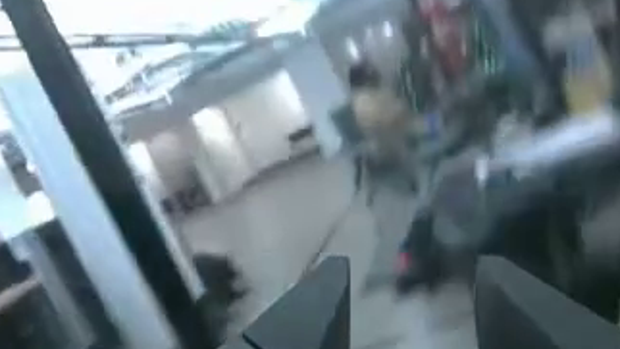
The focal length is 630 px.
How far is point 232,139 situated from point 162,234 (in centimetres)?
395.7

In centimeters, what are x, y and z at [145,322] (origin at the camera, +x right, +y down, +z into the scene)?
(-108.8, 98.5, 424.4)

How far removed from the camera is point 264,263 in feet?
13.846

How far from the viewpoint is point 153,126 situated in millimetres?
4564

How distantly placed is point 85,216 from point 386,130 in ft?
6.657

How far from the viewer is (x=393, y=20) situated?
436.0 cm

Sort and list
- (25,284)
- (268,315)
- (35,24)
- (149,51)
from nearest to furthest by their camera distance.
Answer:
(268,315), (35,24), (25,284), (149,51)

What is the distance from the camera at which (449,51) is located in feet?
13.460

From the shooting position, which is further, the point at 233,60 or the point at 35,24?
the point at 233,60

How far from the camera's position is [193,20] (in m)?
4.461

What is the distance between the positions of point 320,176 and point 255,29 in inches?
45.20

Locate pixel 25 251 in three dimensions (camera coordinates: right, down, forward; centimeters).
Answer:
(-182.5, 49.6, 415.8)

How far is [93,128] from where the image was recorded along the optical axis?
2.258 feet

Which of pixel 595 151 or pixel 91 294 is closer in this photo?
pixel 595 151

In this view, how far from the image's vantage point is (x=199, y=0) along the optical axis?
4443 millimetres

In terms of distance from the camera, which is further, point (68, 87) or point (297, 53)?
point (297, 53)

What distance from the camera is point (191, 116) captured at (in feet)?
15.012

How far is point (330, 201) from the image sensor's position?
4.355m

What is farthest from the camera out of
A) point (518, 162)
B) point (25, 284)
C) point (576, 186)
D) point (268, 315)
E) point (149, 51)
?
point (149, 51)

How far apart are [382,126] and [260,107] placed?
3.101 ft

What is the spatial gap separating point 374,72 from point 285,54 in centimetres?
72.1

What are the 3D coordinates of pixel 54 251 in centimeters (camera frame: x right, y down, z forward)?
(-167.4, 50.6, 423.9)

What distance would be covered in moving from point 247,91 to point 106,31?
1040 mm
